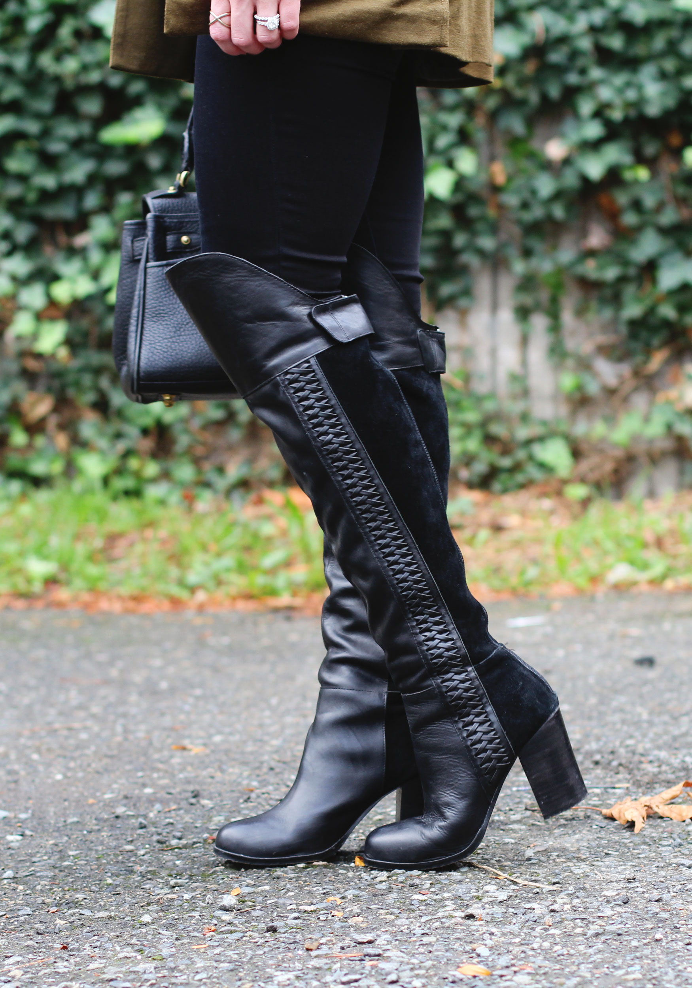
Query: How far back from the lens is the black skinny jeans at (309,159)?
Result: 136.1 cm.
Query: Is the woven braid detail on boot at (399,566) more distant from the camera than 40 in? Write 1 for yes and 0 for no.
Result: 1
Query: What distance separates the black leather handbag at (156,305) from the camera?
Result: 154.4 cm.
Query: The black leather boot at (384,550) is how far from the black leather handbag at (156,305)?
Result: 35.7 cm.
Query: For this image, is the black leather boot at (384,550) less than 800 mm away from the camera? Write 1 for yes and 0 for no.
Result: 0
